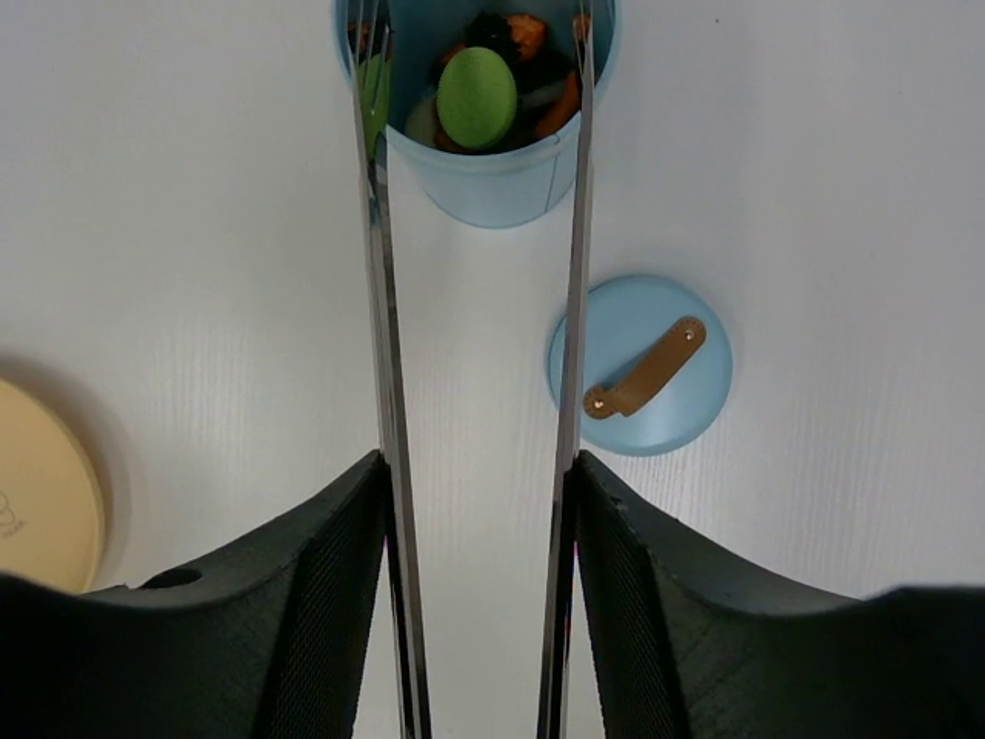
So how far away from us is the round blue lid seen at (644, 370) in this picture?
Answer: Maybe 34.1 cm.
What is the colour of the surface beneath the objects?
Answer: The surface is white.
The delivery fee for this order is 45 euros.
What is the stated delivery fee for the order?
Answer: The delivery fee is 45 euros.
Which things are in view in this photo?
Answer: In view are a container holding several small items, a round lid with a strap, part of another round object at the left, and a gripper.
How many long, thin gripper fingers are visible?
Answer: Two long, thin gripper fingers are visible.
